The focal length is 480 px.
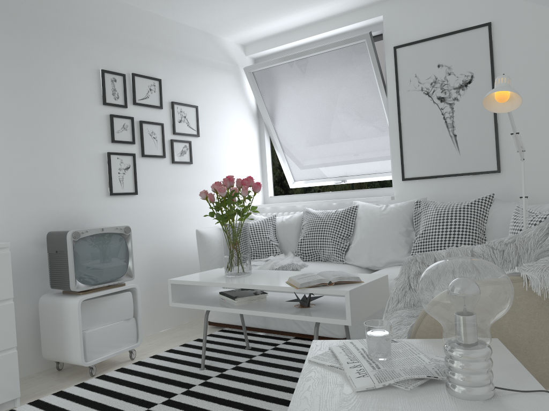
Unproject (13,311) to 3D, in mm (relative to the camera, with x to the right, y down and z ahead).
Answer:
(-1288, 526, 2349)

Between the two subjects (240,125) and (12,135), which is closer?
(12,135)

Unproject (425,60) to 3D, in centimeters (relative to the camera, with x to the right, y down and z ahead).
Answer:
(116, -111, 364)

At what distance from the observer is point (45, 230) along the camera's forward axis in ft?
9.68

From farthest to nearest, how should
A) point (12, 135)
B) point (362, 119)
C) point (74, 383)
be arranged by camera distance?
point (362, 119), point (12, 135), point (74, 383)

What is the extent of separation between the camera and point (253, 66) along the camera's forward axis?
4.45m

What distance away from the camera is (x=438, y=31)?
359 cm

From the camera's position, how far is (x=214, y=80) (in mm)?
4282

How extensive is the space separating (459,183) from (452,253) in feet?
5.76

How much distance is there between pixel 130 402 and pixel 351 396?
168 cm

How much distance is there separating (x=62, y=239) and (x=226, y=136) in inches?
79.2

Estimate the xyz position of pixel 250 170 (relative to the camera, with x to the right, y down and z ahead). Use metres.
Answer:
(-0.24, -0.34, 4.63)

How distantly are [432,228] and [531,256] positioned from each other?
131 centimetres

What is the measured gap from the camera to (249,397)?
2290 mm

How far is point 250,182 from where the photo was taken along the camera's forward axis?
2.86 metres

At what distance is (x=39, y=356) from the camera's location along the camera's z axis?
2.89m

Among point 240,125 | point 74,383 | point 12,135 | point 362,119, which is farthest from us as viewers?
point 240,125

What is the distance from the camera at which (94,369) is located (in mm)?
2721

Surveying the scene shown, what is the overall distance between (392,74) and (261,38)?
1369 millimetres

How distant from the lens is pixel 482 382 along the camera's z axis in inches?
36.6

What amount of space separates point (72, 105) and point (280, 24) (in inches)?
77.2

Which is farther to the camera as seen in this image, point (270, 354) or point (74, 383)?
point (270, 354)

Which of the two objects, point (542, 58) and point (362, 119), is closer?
point (542, 58)
